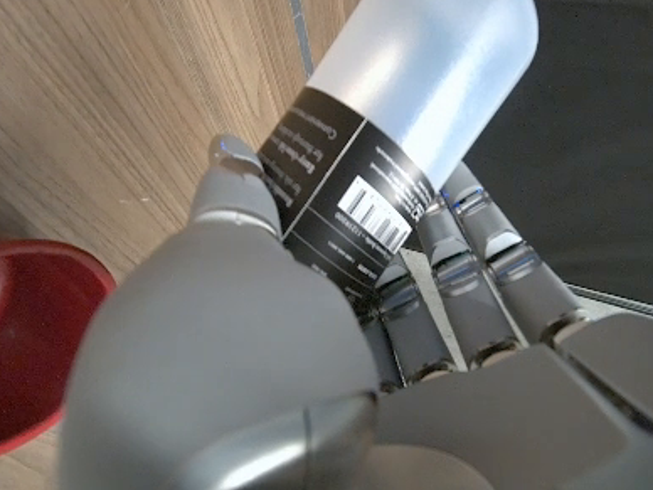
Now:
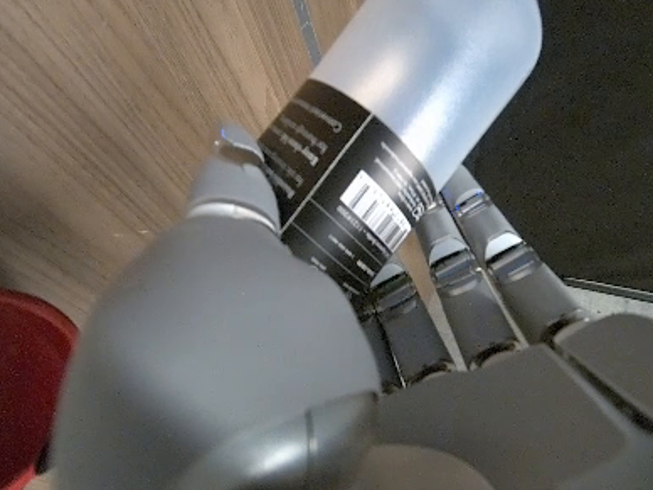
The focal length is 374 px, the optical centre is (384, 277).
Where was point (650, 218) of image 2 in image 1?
[585, 221]
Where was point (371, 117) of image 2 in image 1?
moved
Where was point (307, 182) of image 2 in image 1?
moved
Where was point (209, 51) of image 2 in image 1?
[213, 34]
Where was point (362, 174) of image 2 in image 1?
moved
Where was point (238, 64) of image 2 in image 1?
[236, 48]
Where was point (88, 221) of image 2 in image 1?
[99, 186]
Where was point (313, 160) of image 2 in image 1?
moved
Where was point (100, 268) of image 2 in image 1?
[105, 231]
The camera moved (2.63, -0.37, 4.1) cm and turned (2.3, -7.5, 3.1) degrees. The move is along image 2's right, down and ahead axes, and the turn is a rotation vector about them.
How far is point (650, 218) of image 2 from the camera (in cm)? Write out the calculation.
In image 1: (585, 221)
Lens distortion: small
Without the rotation = (585, 221) rotated by (-2.3, 7.5, -3.1) degrees = (648, 219)
Disparity in x = 648 − 650 = -2 px, too small to triangulate
Depth by eye ≈ 73.4 cm
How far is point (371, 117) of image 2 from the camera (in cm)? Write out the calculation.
In image 1: it moved, so can't triangulate
Depth by eye ≈ 10.0 cm
